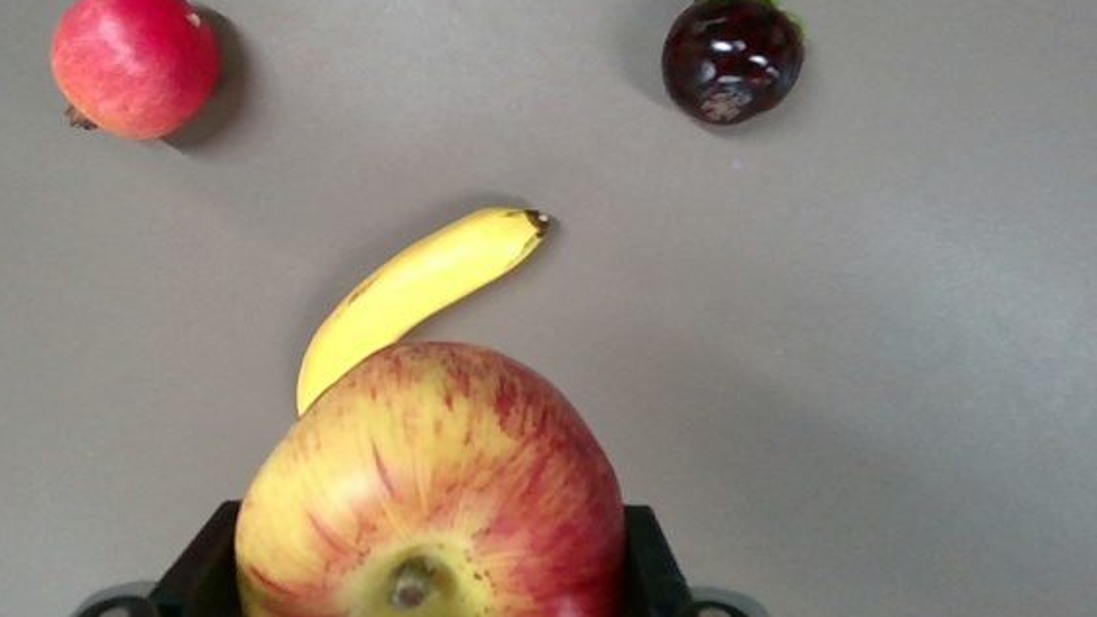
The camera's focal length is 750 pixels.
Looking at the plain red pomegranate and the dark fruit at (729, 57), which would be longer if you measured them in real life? plain red pomegranate
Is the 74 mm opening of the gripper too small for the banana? No.
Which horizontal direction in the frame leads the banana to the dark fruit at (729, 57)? right
